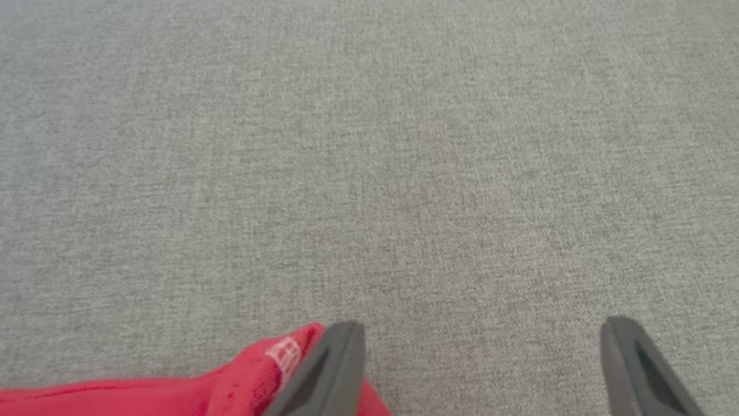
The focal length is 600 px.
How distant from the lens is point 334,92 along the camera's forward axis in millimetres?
221

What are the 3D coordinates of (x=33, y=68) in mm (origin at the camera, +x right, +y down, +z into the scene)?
(-112, -46, 242)

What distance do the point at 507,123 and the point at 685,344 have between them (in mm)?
95

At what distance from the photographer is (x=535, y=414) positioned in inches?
5.59

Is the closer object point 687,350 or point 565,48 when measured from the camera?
point 687,350

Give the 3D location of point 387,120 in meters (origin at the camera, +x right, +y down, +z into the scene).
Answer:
(0.007, -0.029, 0.211)

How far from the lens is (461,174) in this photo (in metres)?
0.193

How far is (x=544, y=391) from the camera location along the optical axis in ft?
0.477

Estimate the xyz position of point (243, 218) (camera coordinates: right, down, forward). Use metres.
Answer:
(-0.036, 0.004, 0.189)

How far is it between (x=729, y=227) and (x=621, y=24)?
0.103 m

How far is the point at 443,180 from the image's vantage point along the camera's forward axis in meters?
0.192

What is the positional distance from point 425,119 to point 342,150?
0.098 feet

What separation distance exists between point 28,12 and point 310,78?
0.377 feet

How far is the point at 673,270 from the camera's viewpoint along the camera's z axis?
164mm

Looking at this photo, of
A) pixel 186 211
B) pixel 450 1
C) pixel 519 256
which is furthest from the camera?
pixel 450 1

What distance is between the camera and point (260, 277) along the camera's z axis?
17.5 centimetres

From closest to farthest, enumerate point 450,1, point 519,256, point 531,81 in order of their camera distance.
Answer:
point 519,256 → point 531,81 → point 450,1

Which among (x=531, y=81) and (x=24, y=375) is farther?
(x=531, y=81)

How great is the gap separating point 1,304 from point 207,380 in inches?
2.56

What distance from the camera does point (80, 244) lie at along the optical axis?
18.8 centimetres

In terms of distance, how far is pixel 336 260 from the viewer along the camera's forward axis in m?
0.176

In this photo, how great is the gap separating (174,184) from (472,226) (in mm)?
90

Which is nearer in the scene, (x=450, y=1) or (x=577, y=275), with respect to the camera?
(x=577, y=275)
